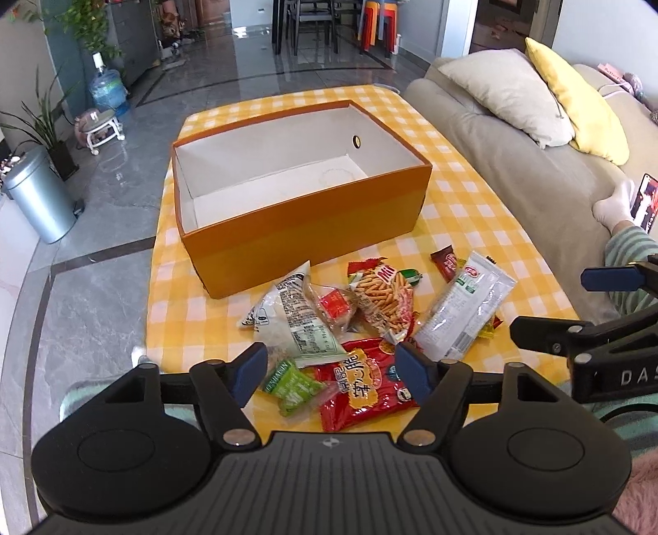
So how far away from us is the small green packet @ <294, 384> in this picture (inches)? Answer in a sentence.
Relative to the camera, the small green packet @ <294, 384> sits at a depth of 10.2 in.
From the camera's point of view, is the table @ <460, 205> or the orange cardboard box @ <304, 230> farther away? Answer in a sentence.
Seen from the camera, of the orange cardboard box @ <304, 230> and the table @ <460, 205> the further one is the table.
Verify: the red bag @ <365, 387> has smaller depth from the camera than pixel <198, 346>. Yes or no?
Yes.
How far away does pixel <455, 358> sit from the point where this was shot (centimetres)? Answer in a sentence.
The distance from the camera to pixel <455, 358> is 29.7 cm.
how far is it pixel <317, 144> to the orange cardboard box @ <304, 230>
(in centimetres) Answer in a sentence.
The distance of pixel <317, 144> from the orange cardboard box @ <304, 230> is about 23.3 cm.
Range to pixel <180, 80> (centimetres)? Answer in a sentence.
The camera sees pixel <180, 80> at a depth of 202.7 cm.
